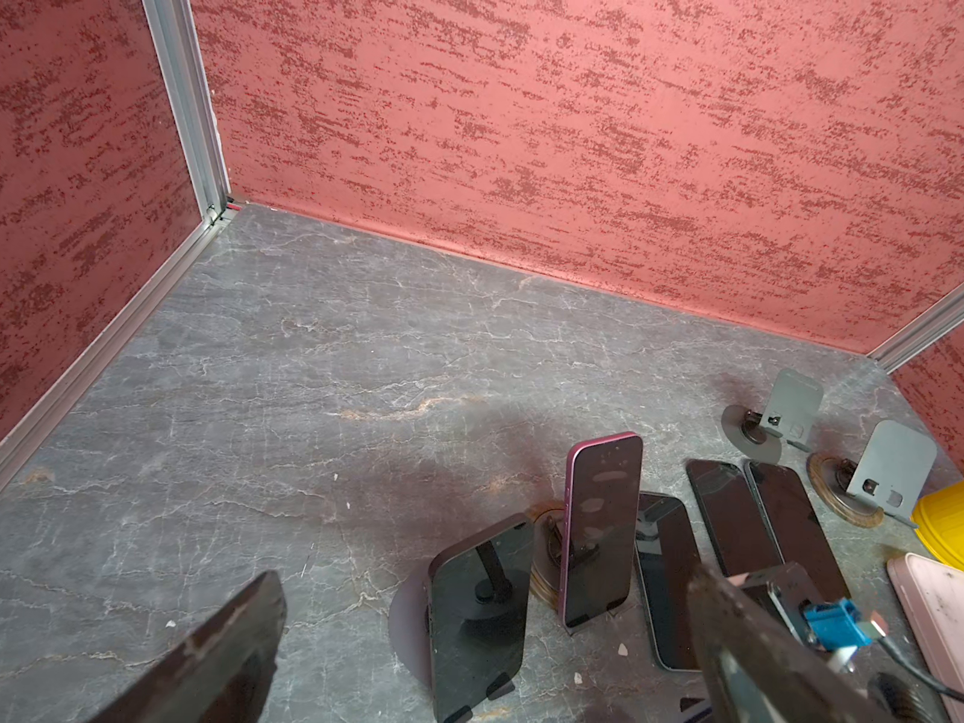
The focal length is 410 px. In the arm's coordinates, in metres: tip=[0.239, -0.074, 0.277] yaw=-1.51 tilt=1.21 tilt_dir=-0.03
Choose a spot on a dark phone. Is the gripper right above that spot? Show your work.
Dark phone: pixel (605, 463)
Going straight down, the gripper lands at: (393, 704)
Error right in the image ~ 0.131 m
Error up in the image ~ 0.126 m
Image right, in the arm's axes = (cos(yaw), sin(yaw)) = (cos(-1.51), sin(-1.51)) = (0.061, -0.998)
Image up, in the arm's axes = (-sin(yaw), cos(yaw)) = (0.998, 0.061)
Move = error right * image right + error up * image up = 0.131 * (0.061, -0.998) + 0.126 * (0.998, 0.061) = (0.134, -0.123) m
New position = tip + move = (0.239, -0.074) + (0.134, -0.123) = (0.373, -0.197) m
Distance to move = sqrt(0.134**2 + (-0.123)**2) = 0.182 m
Lined up (within 0.02 m)? 0.182 >= 0.02, so no
